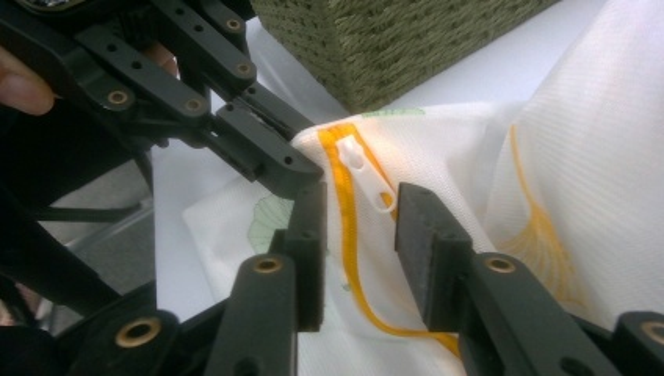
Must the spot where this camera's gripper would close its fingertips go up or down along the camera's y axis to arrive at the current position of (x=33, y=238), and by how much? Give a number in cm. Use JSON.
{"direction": "down", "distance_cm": 4.6}

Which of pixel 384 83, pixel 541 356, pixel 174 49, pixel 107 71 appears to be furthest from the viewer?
pixel 384 83

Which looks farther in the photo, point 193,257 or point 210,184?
point 210,184

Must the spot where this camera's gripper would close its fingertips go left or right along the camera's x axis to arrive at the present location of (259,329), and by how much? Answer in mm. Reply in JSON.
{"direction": "left", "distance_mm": 20}

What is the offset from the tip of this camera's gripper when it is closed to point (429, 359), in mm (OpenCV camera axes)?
(26, 54, 7)

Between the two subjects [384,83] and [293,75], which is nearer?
[384,83]

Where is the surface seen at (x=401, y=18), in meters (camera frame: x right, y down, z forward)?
(0.042, -0.102, 0.203)

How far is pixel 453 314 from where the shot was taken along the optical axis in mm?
71

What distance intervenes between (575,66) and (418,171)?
0.171 feet

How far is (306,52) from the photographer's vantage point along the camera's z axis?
0.272 meters

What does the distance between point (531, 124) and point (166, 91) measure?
0.386 ft

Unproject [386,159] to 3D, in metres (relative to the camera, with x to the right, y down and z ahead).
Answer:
(0.015, -0.008, 0.094)

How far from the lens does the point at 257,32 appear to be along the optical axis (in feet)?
1.306

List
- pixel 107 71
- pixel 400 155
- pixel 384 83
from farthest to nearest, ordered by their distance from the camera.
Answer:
1. pixel 384 83
2. pixel 107 71
3. pixel 400 155

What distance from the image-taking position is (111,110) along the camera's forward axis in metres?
0.107

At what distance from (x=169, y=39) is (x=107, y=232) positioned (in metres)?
1.450

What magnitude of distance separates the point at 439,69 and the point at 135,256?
1.254 meters

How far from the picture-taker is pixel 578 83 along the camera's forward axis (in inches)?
3.48

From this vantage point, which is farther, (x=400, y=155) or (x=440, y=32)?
(x=440, y=32)

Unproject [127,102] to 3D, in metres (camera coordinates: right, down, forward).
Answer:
(-0.066, -0.028, 0.109)

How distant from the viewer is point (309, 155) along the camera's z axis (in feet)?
0.376

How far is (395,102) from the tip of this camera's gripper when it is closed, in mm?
149

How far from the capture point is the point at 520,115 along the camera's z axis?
96 millimetres

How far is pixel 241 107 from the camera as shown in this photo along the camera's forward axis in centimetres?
11.8

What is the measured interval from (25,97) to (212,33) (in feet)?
0.229

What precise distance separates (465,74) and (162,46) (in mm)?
191

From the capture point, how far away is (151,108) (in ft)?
0.381
